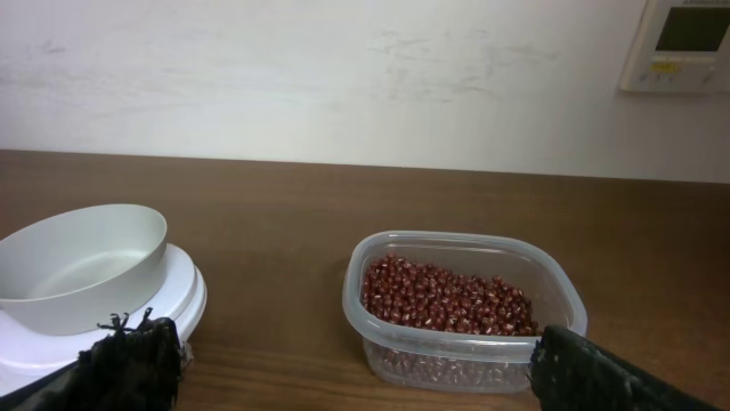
<question>The gripper must shift which way to line up with the bowl at 82,273, left or right?</question>
<answer>That's left.</answer>
